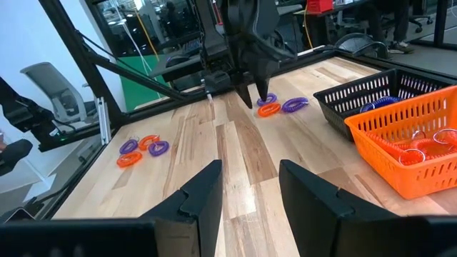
### How far laterally do the gripper fingers have to travel to be aligned with the purple spring keychain near column 295, row 103? Answer in centimetres. Format: JSON Use signs: + is right.
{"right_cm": 12.8}

### gripper has to go left to reach the black basket near column 402, row 84? Format: JSON
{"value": false}

### After a 40cm push forward along its pointing axis, is the end effector still shy of the orange basket near column 425, row 113? Format: JSON
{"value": false}

### How far is the orange keychain near column 270, row 108 laterally from where the fingertips are? Answer in centimetres. Format: JSON Count right as positive.
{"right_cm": 7.5}

### Would the gripper have to move left or right to meet the orange basket near column 425, row 113? Format: JSON
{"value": "right"}

